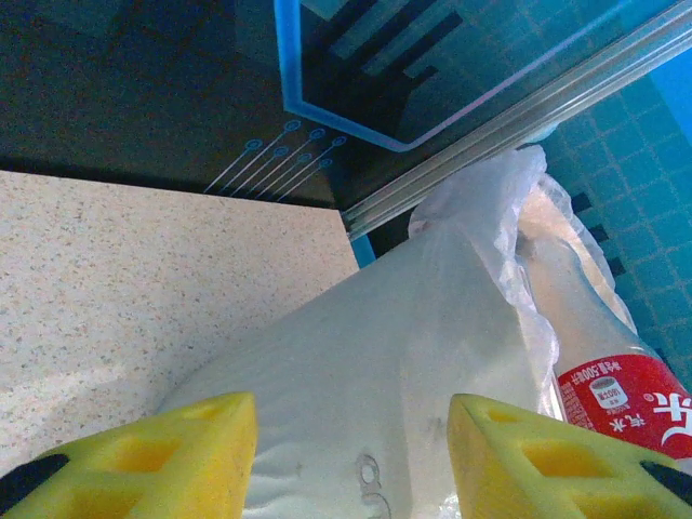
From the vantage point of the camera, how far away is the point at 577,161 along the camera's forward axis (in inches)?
19.92

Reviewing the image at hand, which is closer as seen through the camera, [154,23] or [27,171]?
[154,23]

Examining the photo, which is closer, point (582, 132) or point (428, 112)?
point (428, 112)

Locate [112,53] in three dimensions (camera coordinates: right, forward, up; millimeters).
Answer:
(-148, 264, 130)

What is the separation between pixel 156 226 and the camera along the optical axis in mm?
395

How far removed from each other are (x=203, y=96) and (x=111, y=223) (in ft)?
0.451

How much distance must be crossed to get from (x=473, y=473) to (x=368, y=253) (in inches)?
24.08

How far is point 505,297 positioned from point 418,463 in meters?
0.058

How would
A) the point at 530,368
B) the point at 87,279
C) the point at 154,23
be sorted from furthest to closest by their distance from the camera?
the point at 87,279 → the point at 154,23 → the point at 530,368

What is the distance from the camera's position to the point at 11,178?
316 millimetres

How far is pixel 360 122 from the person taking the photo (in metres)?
0.443

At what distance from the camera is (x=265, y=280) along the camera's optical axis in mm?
471

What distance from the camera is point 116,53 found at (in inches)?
10.43

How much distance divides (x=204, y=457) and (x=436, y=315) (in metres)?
0.097

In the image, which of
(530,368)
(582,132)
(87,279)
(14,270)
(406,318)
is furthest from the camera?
(582,132)

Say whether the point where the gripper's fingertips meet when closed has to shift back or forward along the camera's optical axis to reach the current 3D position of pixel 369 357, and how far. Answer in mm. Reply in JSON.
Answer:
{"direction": "forward", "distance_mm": 68}

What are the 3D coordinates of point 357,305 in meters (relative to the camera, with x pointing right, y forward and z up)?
(0.005, 0.185, -0.020)

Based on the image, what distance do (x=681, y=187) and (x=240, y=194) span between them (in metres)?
0.489

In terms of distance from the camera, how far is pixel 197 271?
1.339 feet

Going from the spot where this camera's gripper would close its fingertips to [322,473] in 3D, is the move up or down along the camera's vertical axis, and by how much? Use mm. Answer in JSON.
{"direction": "down", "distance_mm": 46}

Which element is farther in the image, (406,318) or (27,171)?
(27,171)

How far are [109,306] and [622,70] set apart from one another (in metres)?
0.563

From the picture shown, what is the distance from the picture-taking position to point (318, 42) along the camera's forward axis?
31.7 cm

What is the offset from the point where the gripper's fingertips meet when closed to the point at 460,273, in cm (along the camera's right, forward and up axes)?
(3.8, 5.1, 2.9)

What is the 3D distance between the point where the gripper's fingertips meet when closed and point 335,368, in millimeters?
82

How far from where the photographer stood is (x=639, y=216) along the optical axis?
1.545 feet

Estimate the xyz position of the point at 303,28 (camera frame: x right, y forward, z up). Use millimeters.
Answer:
(-31, 300, 165)
